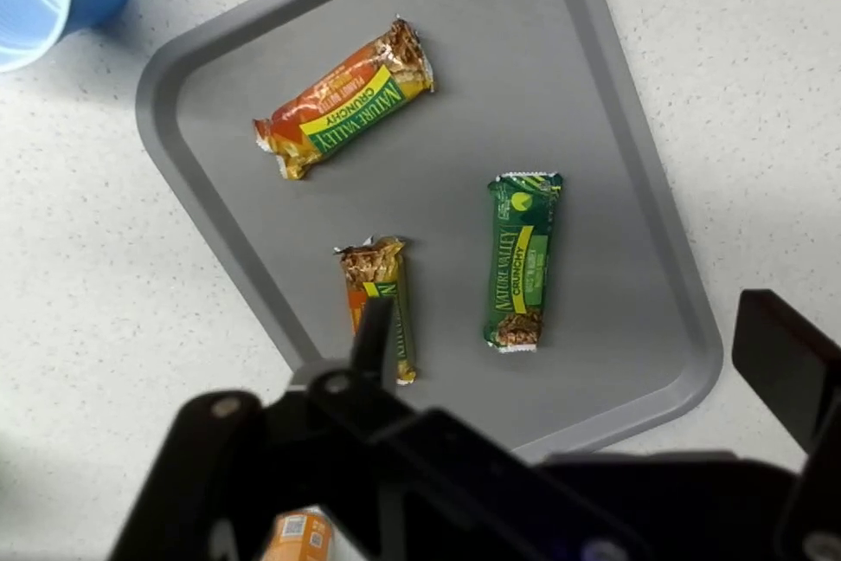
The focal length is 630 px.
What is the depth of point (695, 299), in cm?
47.1
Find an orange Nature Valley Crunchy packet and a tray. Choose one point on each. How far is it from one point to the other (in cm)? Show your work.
Orange Nature Valley Crunchy packet: at (382, 77), depth ≈ 39.1 cm
Tray: at (532, 107), depth ≈ 42.7 cm
Gap in the image plane ≈ 9.8 cm
Depth gap = 42.7 − 39.1 = 3.6 cm
Total distance = √(gap in the image plane² + depth gap²) = √(9.8² + 3.6²) = 10.4 cm
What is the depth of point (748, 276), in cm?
48.4
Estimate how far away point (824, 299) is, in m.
0.493
